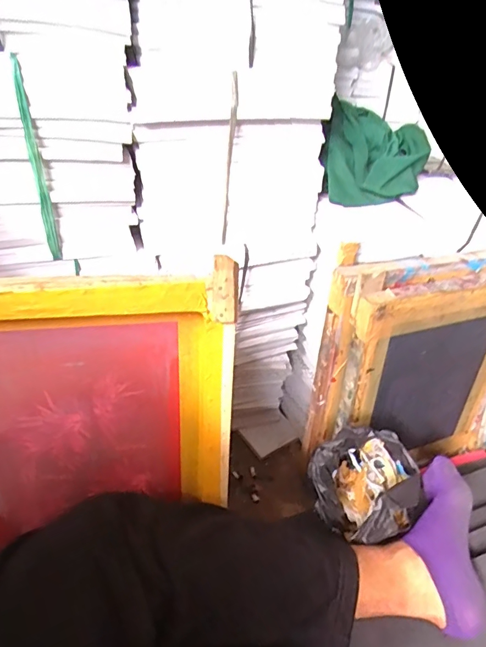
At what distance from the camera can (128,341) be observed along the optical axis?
1.703 feet

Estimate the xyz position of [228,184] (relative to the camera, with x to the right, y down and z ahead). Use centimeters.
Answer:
(-2.1, -20.9, 65.1)

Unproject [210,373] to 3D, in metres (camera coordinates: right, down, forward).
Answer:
(-0.039, 0.060, 0.518)

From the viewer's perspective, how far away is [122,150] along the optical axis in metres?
0.59

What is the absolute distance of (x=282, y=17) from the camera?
0.56 metres

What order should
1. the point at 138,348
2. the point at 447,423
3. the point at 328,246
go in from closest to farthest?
the point at 138,348
the point at 328,246
the point at 447,423

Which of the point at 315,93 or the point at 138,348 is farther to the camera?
the point at 315,93

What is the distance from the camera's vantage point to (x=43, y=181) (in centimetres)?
55.1

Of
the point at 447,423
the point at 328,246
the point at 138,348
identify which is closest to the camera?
the point at 138,348

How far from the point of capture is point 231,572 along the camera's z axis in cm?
51.5

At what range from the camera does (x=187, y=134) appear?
59.9 cm

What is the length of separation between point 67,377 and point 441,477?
0.56 meters

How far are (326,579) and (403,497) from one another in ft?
0.51

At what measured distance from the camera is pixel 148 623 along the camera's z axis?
0.47 metres

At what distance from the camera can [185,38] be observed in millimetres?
547

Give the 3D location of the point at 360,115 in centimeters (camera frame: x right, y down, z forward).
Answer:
(20.4, -36.2, 75.2)

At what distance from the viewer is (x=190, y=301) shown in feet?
1.58

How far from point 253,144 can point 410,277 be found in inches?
12.58

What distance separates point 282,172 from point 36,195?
354 millimetres

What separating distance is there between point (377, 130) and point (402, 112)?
0.549 ft

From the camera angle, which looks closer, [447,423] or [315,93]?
[315,93]

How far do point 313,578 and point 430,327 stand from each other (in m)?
0.41
